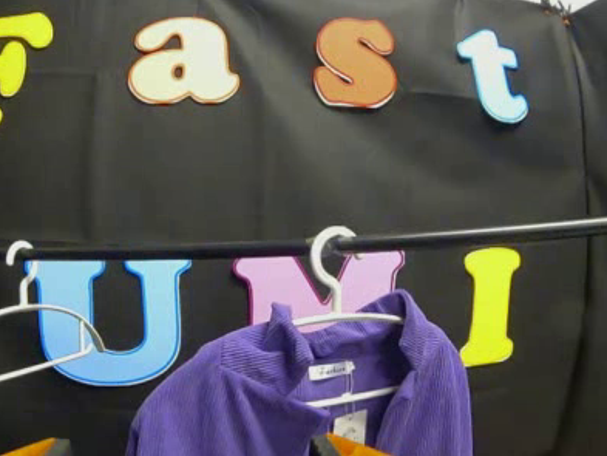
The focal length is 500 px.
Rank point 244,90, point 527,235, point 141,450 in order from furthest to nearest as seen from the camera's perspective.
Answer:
point 244,90 > point 527,235 > point 141,450

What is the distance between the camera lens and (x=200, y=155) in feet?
3.227

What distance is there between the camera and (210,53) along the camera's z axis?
1.004 m

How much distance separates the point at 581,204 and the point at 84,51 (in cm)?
126.7

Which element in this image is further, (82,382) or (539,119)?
(539,119)

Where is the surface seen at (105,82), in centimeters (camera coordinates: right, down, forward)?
(-40.8, -35.2, 94.0)

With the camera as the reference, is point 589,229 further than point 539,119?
No

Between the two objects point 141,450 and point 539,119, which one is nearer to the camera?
point 141,450

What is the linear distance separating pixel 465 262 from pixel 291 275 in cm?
39.7

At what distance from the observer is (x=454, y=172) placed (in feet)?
3.617

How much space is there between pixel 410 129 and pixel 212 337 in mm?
670

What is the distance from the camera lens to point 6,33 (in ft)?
2.892

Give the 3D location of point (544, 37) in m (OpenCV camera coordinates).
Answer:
(0.732, -0.595, 1.215)

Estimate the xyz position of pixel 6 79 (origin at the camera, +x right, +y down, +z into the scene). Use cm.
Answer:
(-62.2, -36.6, 87.3)

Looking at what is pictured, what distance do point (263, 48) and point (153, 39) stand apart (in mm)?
247

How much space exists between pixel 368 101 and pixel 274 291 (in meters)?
0.520

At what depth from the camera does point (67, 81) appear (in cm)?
91.4

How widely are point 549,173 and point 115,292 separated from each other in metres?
1.063

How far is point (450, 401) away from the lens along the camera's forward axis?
501mm

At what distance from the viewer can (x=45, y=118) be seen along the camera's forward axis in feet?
2.938

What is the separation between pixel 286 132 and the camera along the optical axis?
1.031m

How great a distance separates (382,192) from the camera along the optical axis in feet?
3.487

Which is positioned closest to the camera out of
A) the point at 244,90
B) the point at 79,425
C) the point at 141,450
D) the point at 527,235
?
the point at 141,450
